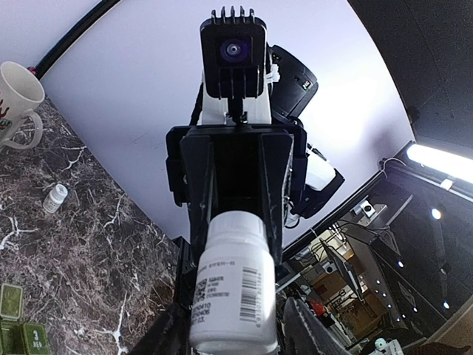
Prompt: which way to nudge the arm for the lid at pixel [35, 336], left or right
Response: Confirmed: left.

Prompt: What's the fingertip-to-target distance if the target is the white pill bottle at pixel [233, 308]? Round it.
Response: Estimated at 2 cm.

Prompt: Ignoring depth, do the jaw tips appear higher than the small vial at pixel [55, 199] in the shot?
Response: No.

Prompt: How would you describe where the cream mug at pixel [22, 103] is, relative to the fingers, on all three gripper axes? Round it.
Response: Shift 29 cm left, 8 cm up and 22 cm forward.

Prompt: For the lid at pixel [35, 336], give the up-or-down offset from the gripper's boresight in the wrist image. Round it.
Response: That's 15 cm down, gripper frame.

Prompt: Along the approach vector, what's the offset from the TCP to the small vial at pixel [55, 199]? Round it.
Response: Roughly 25 cm.

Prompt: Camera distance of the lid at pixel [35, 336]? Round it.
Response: About 18 cm from the camera.

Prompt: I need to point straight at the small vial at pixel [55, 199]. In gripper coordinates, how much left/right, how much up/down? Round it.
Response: The sideways and vertical offset from the gripper's axis to the small vial at pixel [55, 199] is 30 cm left and 9 cm down.

